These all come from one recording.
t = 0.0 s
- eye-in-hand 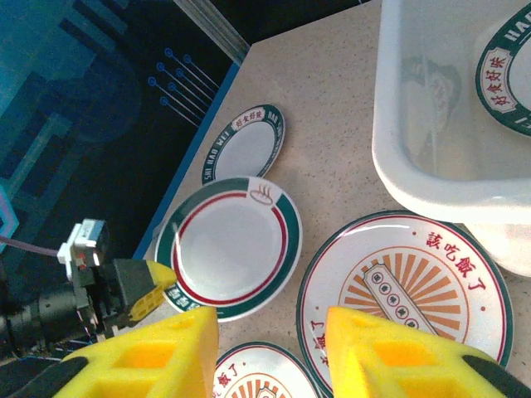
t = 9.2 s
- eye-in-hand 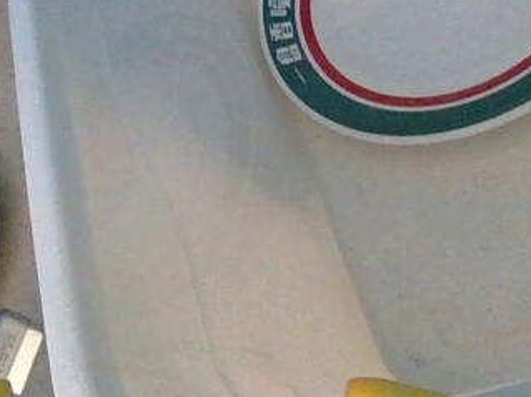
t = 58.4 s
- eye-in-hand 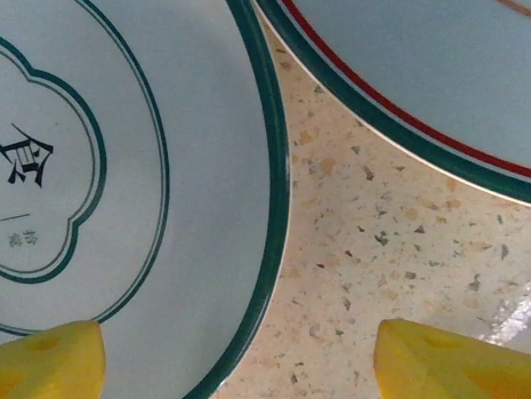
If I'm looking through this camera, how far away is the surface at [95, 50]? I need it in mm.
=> 119
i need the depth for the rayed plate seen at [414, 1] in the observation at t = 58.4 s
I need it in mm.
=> 91
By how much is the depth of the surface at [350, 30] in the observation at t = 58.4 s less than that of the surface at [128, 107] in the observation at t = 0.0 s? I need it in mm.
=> 543
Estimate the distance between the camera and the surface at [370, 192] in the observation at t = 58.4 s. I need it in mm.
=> 112
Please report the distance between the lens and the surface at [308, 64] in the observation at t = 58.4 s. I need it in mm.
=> 89
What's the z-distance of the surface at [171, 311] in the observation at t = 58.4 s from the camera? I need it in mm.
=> 128
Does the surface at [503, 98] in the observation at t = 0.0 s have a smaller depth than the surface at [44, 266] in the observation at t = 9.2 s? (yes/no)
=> No.
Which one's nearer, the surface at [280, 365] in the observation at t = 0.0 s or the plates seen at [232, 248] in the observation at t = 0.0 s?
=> surface at [280, 365] in the observation at t = 0.0 s
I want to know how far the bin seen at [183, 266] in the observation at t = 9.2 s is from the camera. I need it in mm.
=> 231
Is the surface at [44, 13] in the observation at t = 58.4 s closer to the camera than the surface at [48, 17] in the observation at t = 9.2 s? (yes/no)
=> Yes.
